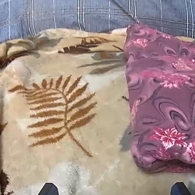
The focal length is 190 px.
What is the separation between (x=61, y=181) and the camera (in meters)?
0.181

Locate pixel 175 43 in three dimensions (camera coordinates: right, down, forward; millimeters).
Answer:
(125, -95, 289)

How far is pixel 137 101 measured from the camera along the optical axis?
18.9 cm

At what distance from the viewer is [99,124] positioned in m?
0.237

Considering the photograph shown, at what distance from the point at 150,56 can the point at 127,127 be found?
0.109 metres

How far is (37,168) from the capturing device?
19.6 centimetres

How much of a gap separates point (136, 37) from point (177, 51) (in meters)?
0.078

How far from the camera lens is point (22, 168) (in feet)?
0.646

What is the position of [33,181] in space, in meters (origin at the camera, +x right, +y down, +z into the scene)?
(-0.072, 0.088, 0.184)

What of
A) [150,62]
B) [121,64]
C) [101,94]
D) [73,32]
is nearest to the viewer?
[150,62]

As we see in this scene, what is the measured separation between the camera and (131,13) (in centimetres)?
46.8

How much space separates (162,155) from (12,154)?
178 millimetres

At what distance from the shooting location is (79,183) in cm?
17.9

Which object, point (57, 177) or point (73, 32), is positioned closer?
point (57, 177)

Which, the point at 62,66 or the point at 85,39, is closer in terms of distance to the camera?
the point at 62,66

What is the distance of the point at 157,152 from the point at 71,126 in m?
0.127

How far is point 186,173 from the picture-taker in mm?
174
